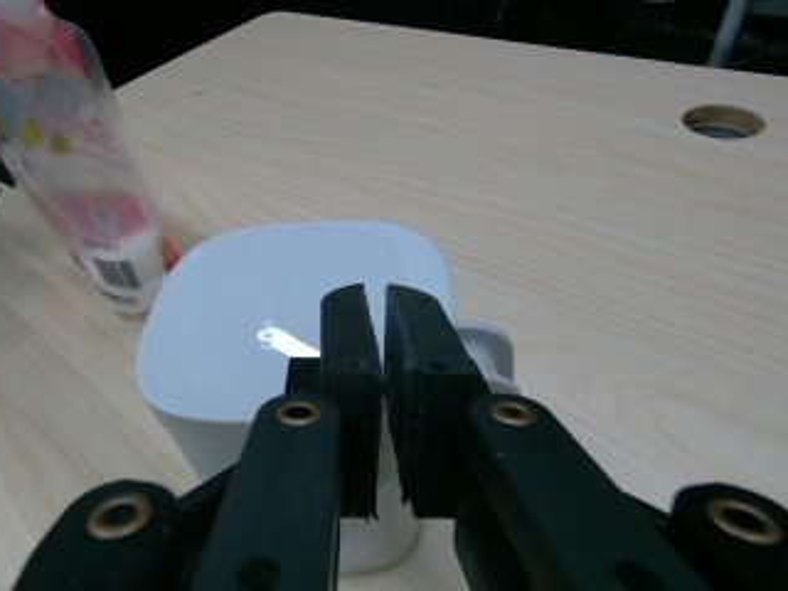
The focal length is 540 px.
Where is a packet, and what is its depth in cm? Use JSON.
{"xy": [16, 62], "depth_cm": 21.0}
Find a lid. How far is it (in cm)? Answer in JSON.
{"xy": [232, 313], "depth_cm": 15.9}
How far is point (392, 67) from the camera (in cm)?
51.9
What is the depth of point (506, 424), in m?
0.070
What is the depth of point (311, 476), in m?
0.061
